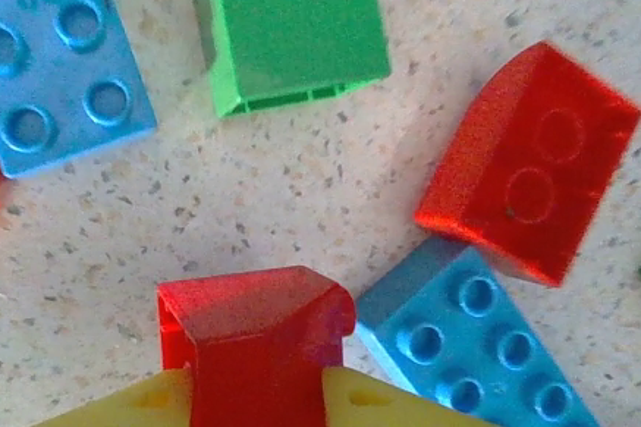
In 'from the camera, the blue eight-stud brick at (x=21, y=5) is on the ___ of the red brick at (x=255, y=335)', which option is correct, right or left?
left
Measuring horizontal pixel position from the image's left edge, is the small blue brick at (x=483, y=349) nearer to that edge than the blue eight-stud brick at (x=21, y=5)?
no
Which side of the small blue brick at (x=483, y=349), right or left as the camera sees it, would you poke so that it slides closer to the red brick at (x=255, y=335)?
right
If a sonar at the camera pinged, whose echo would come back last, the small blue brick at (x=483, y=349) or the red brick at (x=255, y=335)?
the small blue brick
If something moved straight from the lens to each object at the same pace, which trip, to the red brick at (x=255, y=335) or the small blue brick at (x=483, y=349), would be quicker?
the red brick
